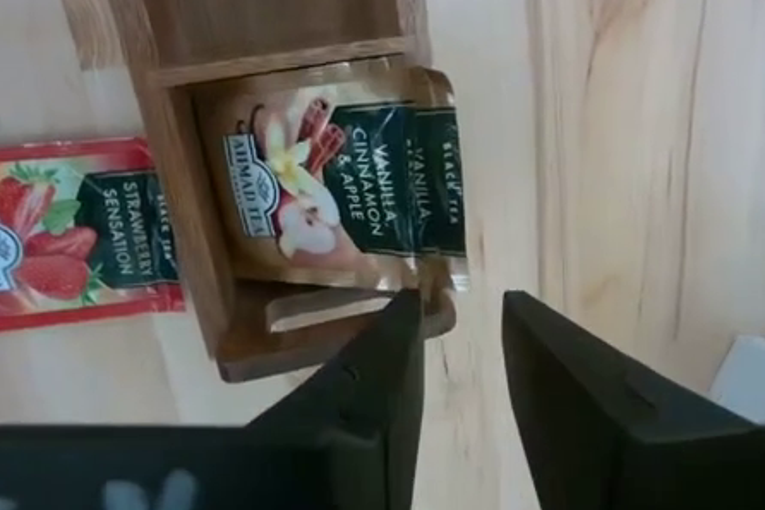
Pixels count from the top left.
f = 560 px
Q: Are my fingertips within 30 centimetres of the strawberry sensation sachet seen at (40, 236)? Format: JSON
A: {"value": true}
Q: Tell the distance of the fingers tips to the vanilla cinnamon apple sachet seen at (331, 193). Answer in centimeters. Format: JSON
A: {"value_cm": 6.2}
